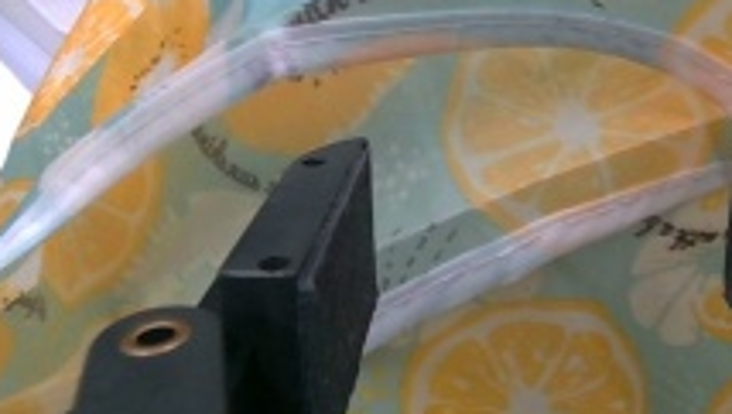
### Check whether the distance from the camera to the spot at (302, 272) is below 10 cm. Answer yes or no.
yes

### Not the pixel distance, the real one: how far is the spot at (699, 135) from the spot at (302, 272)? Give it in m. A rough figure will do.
0.07 m

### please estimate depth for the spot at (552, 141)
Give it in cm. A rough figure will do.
13 cm

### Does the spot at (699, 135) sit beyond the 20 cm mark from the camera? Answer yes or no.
no

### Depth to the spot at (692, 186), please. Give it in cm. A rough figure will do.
11 cm

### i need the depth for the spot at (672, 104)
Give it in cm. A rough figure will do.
11 cm

